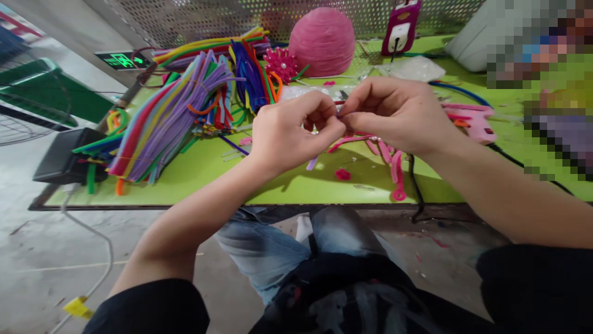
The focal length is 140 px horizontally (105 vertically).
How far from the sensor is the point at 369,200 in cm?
21.3

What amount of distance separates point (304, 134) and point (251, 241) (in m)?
0.42

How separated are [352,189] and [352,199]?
18 mm

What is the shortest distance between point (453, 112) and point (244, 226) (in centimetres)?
56.8

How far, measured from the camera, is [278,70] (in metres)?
0.33

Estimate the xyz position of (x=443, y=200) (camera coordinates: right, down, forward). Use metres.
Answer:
(0.205, 0.060, 0.206)

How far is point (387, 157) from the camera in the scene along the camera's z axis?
9.45 inches

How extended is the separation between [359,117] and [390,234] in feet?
3.55

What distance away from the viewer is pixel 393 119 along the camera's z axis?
4.88 inches

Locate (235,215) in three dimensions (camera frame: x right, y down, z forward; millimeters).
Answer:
(-178, 175, 407)

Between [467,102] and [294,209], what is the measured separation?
0.52 metres

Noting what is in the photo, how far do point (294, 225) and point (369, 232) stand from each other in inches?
23.63

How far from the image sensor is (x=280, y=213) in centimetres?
42.1

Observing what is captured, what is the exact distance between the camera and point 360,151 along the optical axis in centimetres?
25.7

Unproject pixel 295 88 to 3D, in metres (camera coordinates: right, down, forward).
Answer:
(-0.009, -0.231, 0.319)

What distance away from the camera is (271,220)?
42.5 cm

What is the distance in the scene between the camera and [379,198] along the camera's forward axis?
0.699 feet

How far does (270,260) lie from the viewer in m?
0.38
